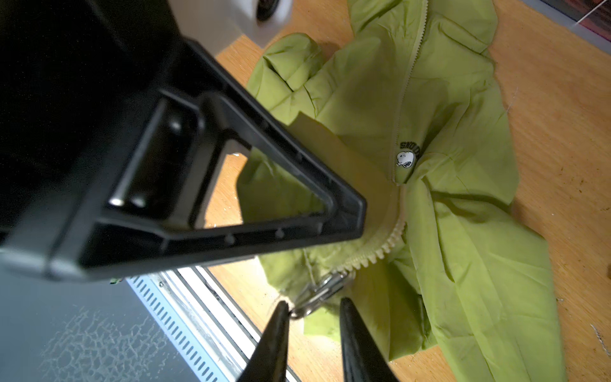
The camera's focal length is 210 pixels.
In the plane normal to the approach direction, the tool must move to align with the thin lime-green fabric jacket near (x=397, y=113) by 14cm to the right and 3cm up.
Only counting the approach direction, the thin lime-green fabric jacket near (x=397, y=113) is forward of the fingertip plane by 30cm.
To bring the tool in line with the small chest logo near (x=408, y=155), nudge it right.
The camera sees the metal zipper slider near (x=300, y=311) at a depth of 9cm.
